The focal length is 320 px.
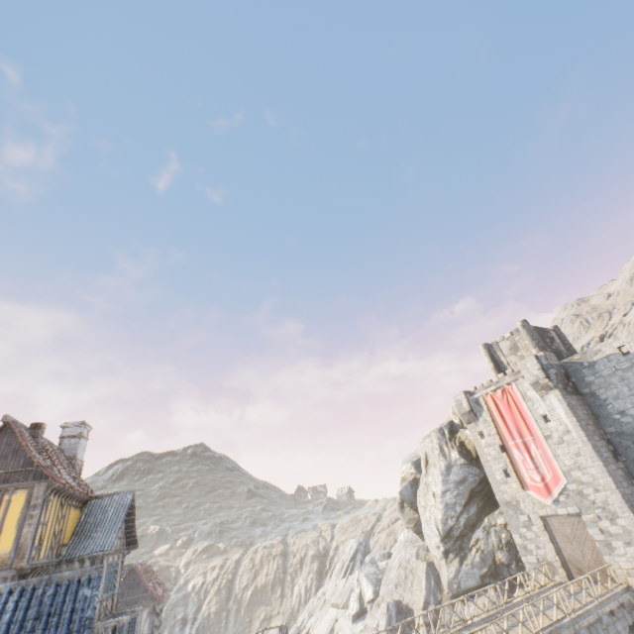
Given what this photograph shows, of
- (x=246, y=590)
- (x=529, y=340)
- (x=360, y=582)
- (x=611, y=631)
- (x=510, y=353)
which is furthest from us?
(x=246, y=590)

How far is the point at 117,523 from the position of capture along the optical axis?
17.8 meters

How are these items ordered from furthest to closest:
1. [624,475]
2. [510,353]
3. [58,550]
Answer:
[510,353], [624,475], [58,550]

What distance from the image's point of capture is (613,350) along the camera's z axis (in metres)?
23.8

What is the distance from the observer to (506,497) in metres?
26.6

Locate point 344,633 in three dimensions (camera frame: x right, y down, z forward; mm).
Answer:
(3129, 36349, 36406)

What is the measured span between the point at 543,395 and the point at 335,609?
124 ft

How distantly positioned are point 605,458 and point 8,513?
1343 inches

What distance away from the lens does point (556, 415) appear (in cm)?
2406

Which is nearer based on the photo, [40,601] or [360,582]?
[40,601]

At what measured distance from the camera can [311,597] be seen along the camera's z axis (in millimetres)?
49312

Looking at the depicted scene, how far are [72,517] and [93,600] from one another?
14.8m

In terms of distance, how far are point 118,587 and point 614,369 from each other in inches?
1426

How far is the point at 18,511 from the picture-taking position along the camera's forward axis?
13508 mm

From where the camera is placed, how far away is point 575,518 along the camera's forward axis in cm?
2248

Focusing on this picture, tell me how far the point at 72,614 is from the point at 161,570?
73.7 metres

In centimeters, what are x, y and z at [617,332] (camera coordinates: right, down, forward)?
(5264, 269, 5550)

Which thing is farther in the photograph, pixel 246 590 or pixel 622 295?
pixel 622 295

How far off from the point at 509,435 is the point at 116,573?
29.3 meters

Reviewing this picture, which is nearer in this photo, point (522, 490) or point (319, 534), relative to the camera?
point (522, 490)

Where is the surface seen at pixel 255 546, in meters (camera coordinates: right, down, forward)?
(-13.28, 49.19, 68.00)

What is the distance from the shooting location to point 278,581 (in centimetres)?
5453

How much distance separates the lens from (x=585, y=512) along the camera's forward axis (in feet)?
71.6
